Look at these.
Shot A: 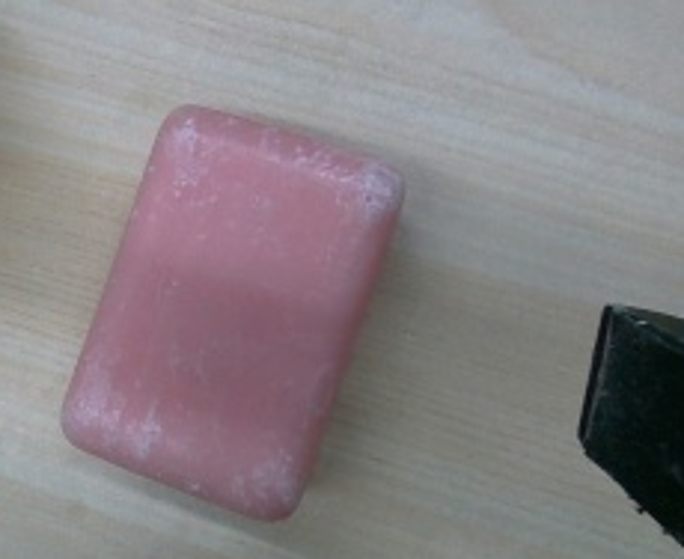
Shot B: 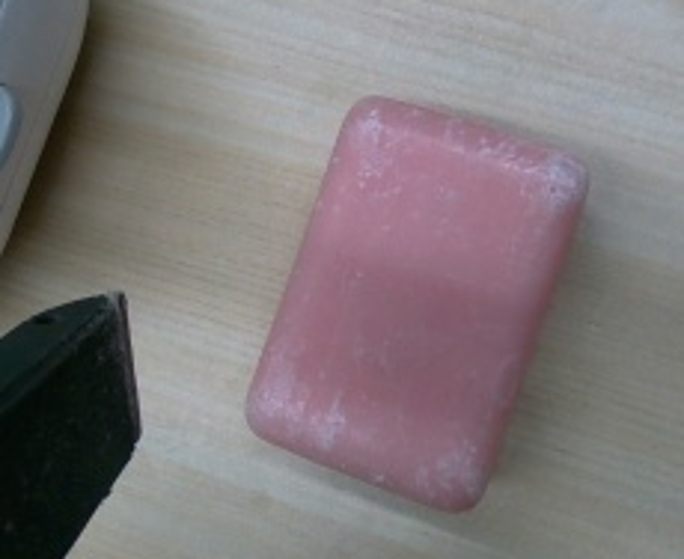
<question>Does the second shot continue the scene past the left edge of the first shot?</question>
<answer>yes</answer>
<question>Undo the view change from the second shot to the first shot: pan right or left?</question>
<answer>left</answer>
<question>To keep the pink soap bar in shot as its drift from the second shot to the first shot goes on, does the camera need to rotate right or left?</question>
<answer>left</answer>
